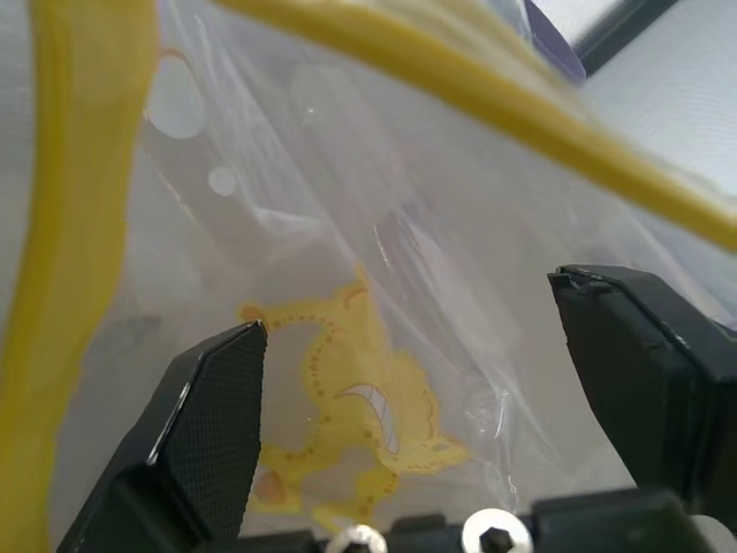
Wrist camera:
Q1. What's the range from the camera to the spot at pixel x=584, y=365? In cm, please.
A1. The spot at pixel x=584, y=365 sits 8.8 centimeters from the camera.

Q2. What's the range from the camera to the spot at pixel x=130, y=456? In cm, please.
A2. The spot at pixel x=130, y=456 sits 6.3 centimeters from the camera.

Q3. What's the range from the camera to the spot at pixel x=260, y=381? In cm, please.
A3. The spot at pixel x=260, y=381 sits 10.7 centimeters from the camera.

